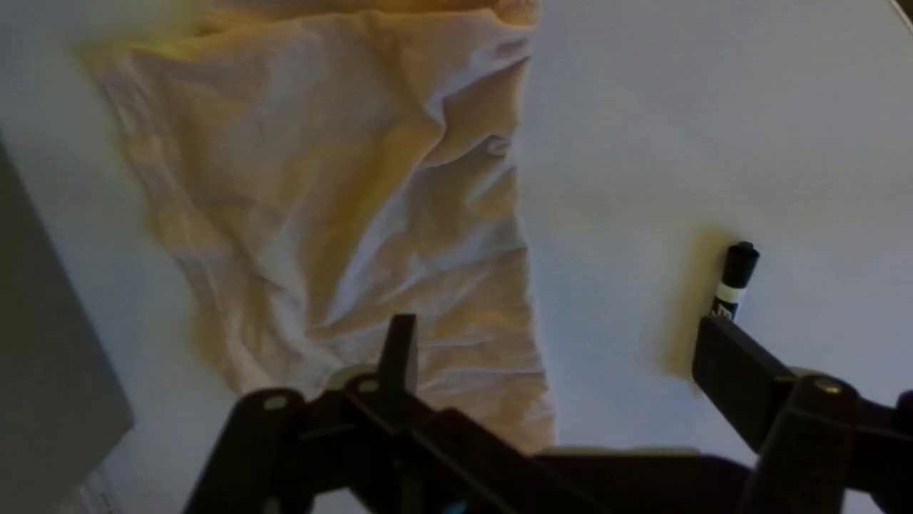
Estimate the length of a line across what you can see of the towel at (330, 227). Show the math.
Physical size ≈ 26.1 cm
Endpoints: (158, 236), (517, 219)
Size in the image = √((517 - 158)² + (236 - 219)²) = 359 px
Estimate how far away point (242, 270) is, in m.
0.40
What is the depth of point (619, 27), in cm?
28.4
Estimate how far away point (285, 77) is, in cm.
30.8
